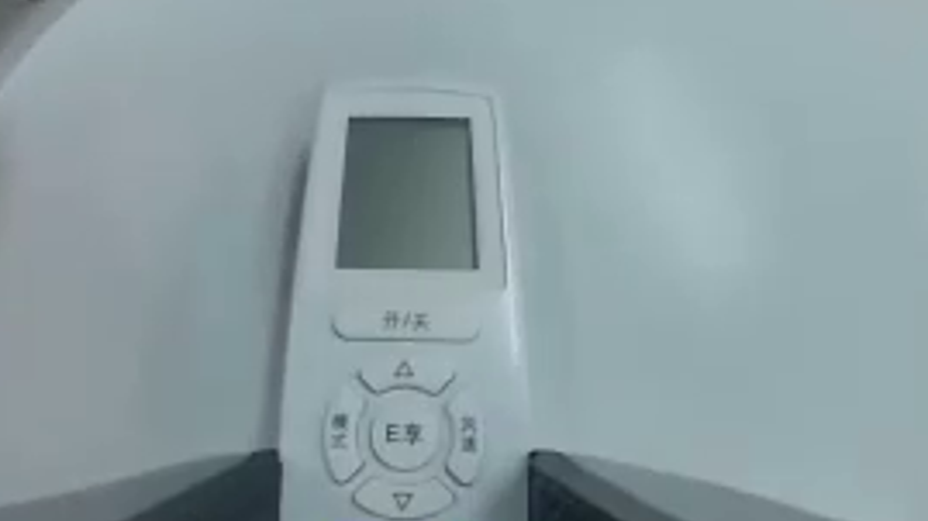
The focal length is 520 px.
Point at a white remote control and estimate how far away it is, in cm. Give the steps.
Position in the image: (405, 443)
Edges: (281, 414), (526, 414)
Span in pixels = 526 − 281 = 245 px
True span ≈ 5.4 cm
Depth = focal length × true span ÷ span in pixels = 520 × 5.4 ÷ 245 = 11.5 cm
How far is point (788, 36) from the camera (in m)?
0.184
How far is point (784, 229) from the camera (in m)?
0.155
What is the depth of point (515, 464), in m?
0.106
